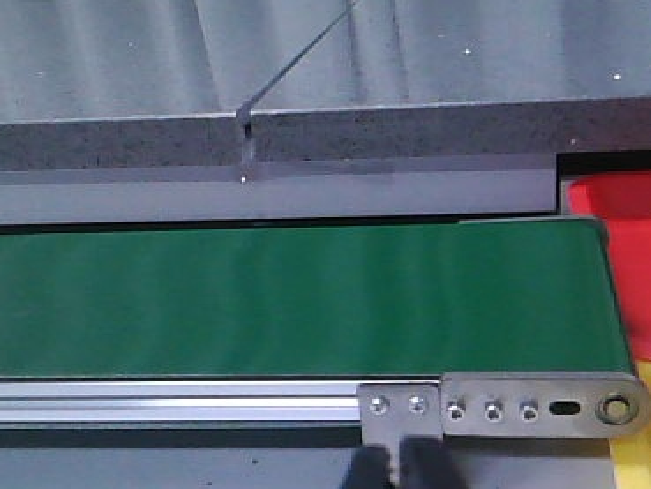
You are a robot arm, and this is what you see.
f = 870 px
Given the spot at pixel column 406, row 279 and the spot at pixel column 314, row 180, return the one farther from the camera.
a. the spot at pixel column 406, row 279
b. the spot at pixel column 314, row 180
-> b. the spot at pixel column 314, row 180
Is the distance from the camera to the spot at pixel column 598, row 343 smaller than the distance from the camera to the spot at pixel column 306, row 452?
a. No
b. Yes
-> b. Yes
The spot at pixel column 212, row 193 further away than the spot at pixel column 313, row 242?
a. Yes
b. No
-> a. Yes
At what distance from the camera does the spot at pixel column 320, row 272 appear?
a. 0.437 m
b. 0.254 m
c. 0.753 m
d. 1.296 m
-> a. 0.437 m
